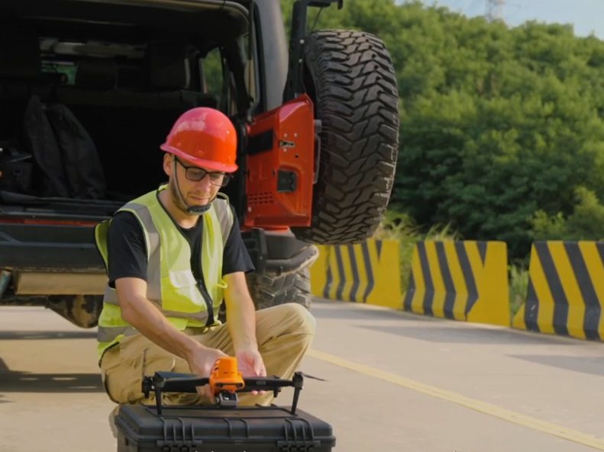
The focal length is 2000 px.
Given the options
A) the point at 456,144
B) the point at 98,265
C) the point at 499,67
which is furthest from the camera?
the point at 499,67

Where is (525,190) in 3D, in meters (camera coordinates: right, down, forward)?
(6.24, -1.00, 55.81)

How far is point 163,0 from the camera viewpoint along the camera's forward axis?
35.2 feet

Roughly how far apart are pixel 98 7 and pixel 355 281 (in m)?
13.5

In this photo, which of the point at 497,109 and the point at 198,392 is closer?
the point at 198,392

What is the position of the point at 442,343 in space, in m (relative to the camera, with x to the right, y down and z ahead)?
(1.16, 0.97, 16.56)

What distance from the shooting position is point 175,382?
623 centimetres

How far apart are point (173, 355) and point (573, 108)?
54050 mm

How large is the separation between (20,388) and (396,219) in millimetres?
36682

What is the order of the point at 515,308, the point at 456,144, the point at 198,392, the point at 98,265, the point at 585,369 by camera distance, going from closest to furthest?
1. the point at 198,392
2. the point at 98,265
3. the point at 585,369
4. the point at 515,308
5. the point at 456,144

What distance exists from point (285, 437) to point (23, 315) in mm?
13350

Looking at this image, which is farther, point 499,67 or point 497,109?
point 499,67

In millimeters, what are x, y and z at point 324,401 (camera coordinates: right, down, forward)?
(123, 979, 11154)

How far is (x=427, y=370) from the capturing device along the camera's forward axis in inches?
534

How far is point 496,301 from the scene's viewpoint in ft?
65.2

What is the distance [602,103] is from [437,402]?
5851cm

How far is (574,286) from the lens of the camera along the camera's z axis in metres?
17.6

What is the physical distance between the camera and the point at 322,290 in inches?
1026

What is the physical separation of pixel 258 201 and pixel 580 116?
49.9 m

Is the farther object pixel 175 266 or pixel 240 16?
pixel 240 16

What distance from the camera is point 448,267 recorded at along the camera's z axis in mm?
21062

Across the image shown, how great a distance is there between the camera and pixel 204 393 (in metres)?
6.32

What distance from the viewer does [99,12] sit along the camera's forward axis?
38.9 ft
